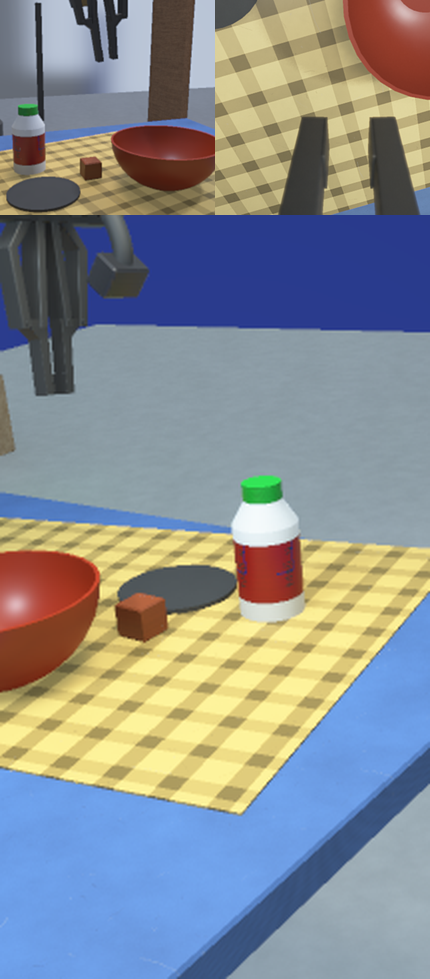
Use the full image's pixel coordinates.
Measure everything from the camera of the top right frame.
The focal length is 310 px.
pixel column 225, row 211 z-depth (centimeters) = 37.6
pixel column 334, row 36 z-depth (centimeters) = 26.7
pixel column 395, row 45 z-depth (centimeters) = 25.3
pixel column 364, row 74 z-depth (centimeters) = 29.0
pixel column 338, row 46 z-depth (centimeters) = 27.2
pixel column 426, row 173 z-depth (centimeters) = 37.7
